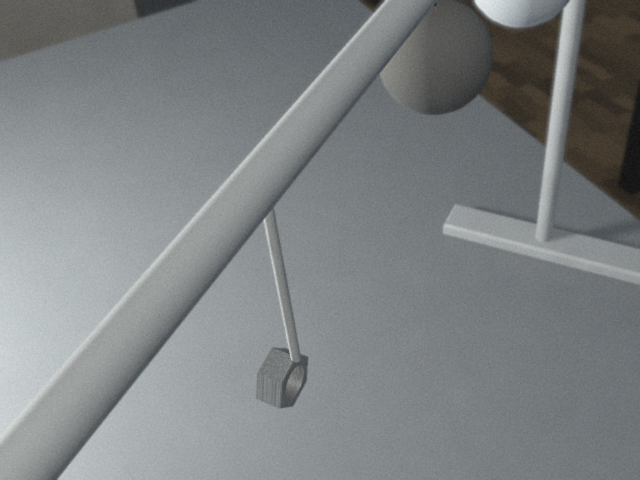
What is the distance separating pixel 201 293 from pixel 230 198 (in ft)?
0.076

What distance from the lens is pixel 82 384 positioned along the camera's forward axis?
0.458 feet

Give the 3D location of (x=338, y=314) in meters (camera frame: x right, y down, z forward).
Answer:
(0.014, 0.058, 0.611)

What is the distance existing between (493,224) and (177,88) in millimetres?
408

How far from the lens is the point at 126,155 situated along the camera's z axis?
79.2 cm

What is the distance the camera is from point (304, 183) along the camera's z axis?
0.732 m

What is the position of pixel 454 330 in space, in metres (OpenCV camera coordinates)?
(0.101, 0.068, 0.588)

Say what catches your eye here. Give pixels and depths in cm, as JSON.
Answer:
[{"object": "ball", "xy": [441, 61], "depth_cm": 25.5}]

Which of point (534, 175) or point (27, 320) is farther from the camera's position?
point (534, 175)

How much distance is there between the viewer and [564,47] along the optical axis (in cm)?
51.2

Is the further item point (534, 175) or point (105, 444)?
point (534, 175)

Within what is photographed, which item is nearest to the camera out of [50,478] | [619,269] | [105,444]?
[50,478]

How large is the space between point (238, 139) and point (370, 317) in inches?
10.86

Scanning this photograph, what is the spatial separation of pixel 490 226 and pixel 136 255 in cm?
30.3

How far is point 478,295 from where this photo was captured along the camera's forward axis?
24.05 inches

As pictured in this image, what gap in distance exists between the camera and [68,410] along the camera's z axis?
13.6 cm

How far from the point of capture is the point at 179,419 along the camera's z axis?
1.817 ft

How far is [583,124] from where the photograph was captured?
215.1 centimetres
